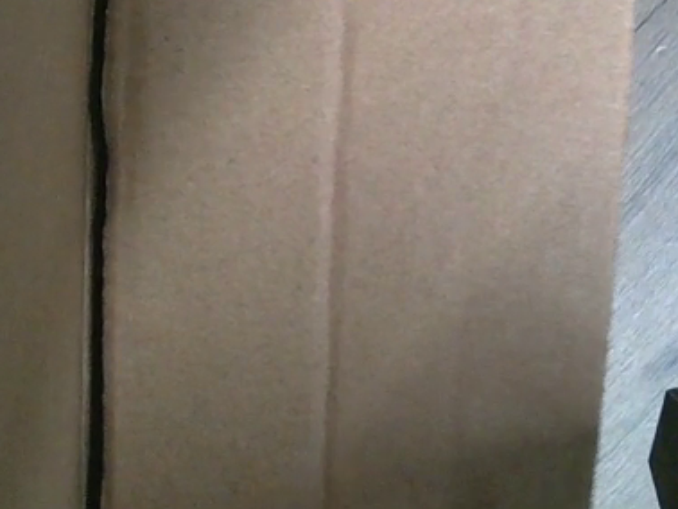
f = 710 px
- what move, relative to the hand itself, reaches the box @ (260, 183)
- Left: 0.012 metres; up: 0.040 metres; back: 0.005 metres.
